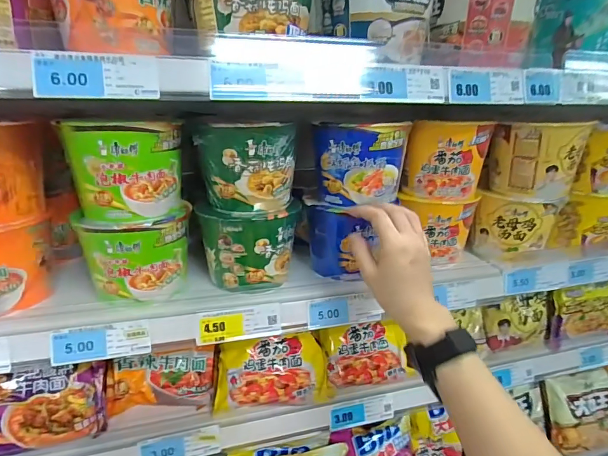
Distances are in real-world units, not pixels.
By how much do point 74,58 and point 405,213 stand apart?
0.34 meters

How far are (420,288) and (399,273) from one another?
24 mm

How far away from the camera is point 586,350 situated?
69.1 cm

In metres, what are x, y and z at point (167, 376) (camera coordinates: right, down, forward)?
(-0.187, 0.204, 0.532)

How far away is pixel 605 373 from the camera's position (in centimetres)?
76.2

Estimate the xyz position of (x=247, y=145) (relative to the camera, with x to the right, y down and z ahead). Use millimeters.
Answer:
(-62, -91, 429)

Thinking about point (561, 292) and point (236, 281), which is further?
point (561, 292)

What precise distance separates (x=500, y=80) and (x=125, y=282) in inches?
19.22

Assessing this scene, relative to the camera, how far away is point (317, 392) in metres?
0.56

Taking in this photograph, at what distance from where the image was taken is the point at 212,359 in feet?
1.78

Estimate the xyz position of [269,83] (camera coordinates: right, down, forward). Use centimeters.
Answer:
(-3.3, -13.9, 37.5)

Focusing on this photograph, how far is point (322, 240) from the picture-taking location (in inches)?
20.70

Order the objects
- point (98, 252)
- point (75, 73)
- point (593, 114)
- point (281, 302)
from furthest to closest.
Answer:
1. point (593, 114)
2. point (281, 302)
3. point (98, 252)
4. point (75, 73)

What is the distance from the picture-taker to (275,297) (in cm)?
48.4

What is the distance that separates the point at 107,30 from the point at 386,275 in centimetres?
35.8

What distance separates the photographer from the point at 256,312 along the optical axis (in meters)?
0.47

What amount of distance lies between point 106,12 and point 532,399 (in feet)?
2.94

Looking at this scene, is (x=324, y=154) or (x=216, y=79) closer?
(x=216, y=79)

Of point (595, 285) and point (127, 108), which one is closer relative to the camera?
point (127, 108)

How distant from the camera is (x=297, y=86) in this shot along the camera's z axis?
382mm

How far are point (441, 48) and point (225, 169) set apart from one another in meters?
0.32

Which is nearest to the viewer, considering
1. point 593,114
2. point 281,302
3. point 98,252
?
point 98,252

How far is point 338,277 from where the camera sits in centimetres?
52.2
